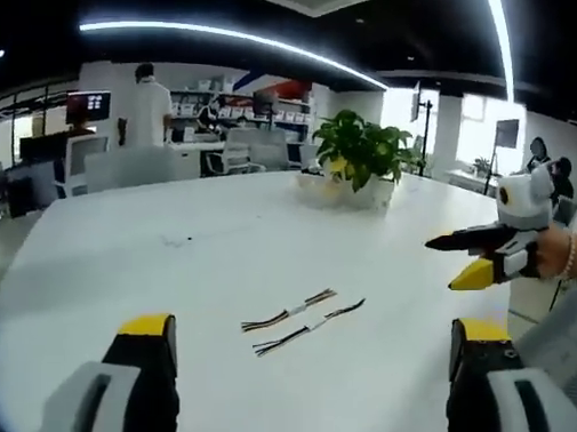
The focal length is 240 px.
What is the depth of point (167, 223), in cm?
53.3
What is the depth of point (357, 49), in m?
3.868
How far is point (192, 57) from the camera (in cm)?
412.4
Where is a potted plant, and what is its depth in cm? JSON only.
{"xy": [362, 153], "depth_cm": 73.7}
